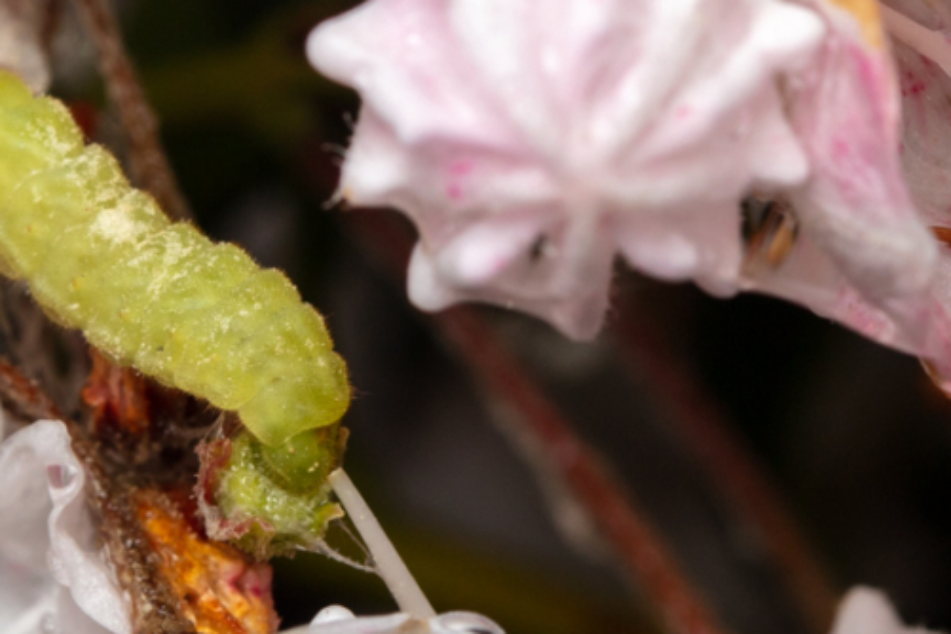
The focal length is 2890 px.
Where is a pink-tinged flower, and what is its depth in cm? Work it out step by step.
Location: (568, 103)
Edges: (355, 141), (817, 40)
Span in the image = sqrt((817 - 355)^2 + (141 - 40)^2) = 473 px
Physical span ≈ 1.4 cm
Distance = focal length * physical span / span in the image = 2890 * 1.4 / 473 = 8.6 cm
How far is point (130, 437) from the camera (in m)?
0.096
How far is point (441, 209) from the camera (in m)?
0.083
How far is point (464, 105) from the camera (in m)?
0.082
